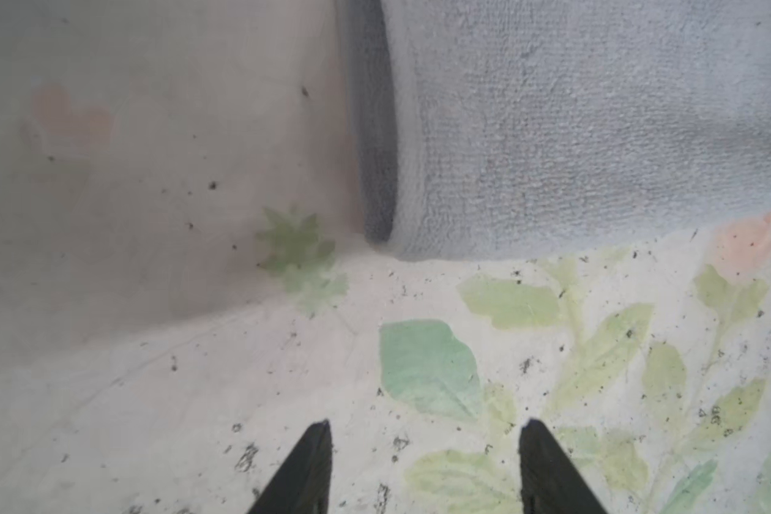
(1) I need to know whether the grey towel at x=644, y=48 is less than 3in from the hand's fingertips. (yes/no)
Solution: no
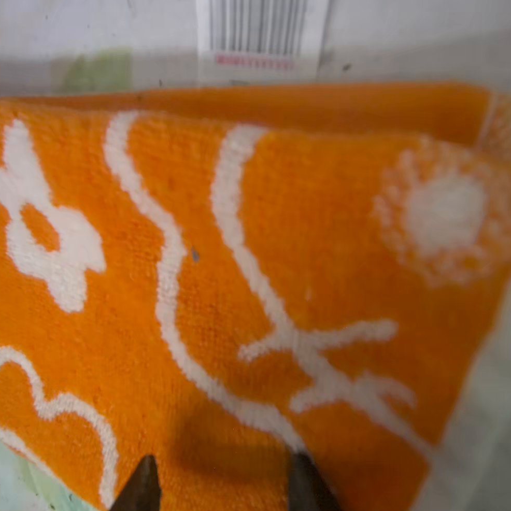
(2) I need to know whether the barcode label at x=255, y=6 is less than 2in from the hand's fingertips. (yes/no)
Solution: no
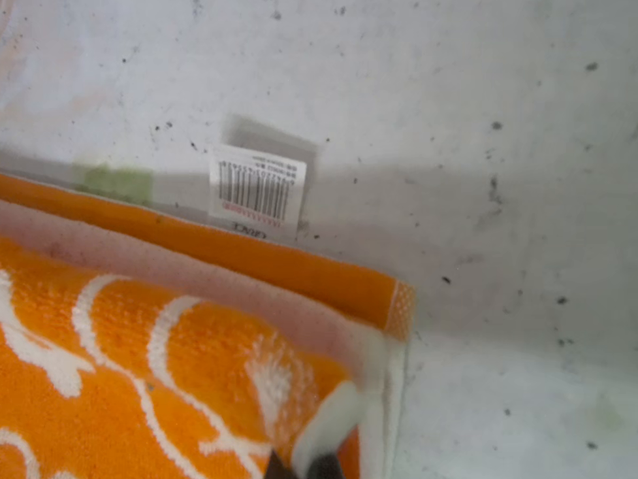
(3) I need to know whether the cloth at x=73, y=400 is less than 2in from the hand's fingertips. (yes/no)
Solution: no
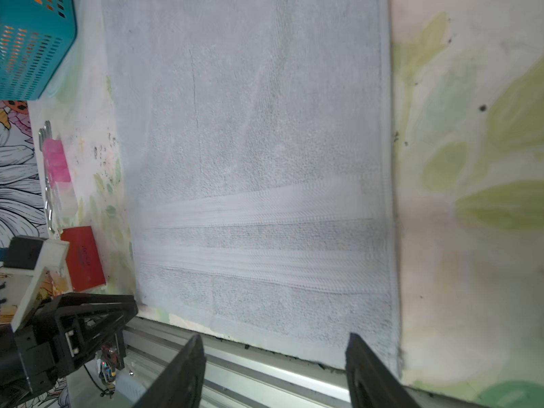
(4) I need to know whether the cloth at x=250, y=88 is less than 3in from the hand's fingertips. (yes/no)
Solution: no
